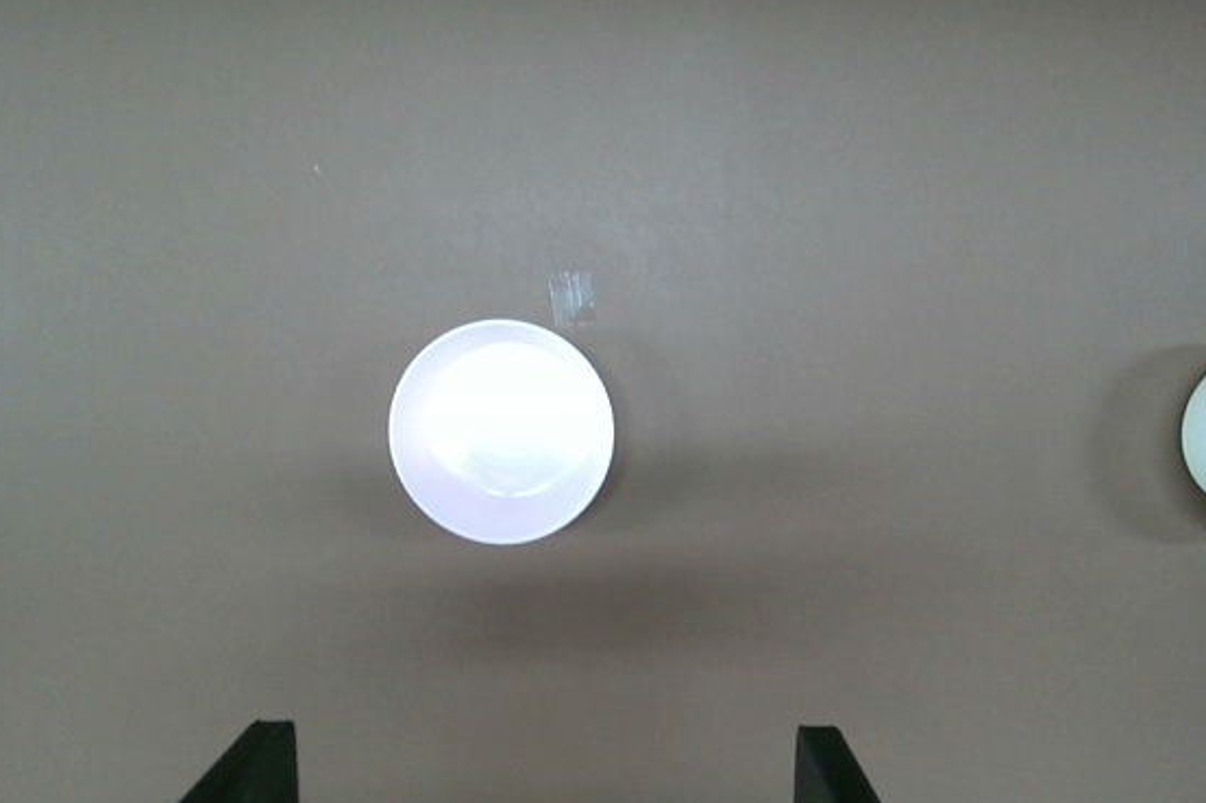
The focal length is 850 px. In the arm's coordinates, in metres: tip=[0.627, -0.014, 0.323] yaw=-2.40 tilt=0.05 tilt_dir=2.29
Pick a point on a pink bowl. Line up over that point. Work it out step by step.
Pink bowl: at (499, 431)
Spot straight below the gripper: (586, 458)
Gap right in the picture ~ -0.050 m
Gap up in the picture ~ 0.015 m
Picture right, in the arm's axes = (cos(yaw), sin(yaw)) = (cos(-2.40), sin(-2.40)) = (-0.737, -0.675)
Picture up, in the arm's axes = (-sin(yaw), cos(yaw)) = (0.675, -0.737)
Move = gap right * picture right + gap up * picture up = -0.050 * (-0.737, -0.675) + 0.015 * (0.675, -0.737) = (0.047, 0.023) m
New position = tip + move = (0.627, -0.014) + (0.047, 0.023) = (0.674, 0.009) m
Distance to move = sqrt(0.047**2 + 0.023**2) = 0.052 m
Lined up to begin with (within 0.02 m)? 0.052 >= 0.02, so no
